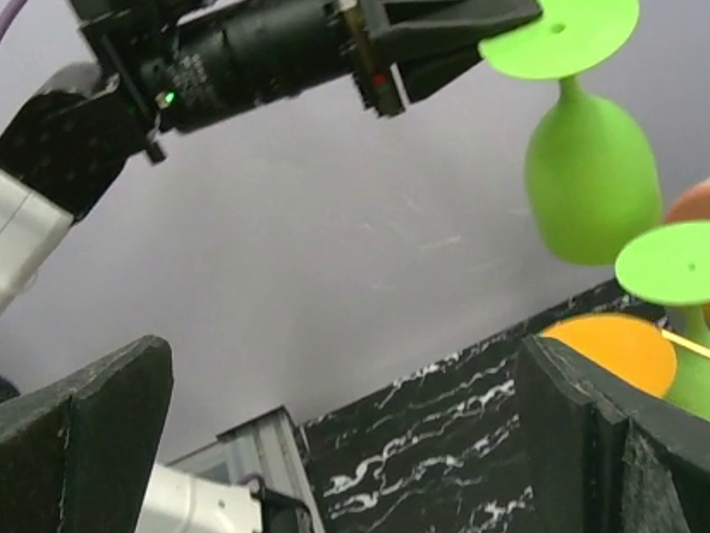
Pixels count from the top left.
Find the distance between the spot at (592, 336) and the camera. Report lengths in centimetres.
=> 33.7
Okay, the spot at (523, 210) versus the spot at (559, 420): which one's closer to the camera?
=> spot at (559, 420)
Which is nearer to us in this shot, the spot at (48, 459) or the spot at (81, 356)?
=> spot at (48, 459)
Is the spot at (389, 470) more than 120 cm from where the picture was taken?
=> No.
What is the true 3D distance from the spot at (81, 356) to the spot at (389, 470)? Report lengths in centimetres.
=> 37.9
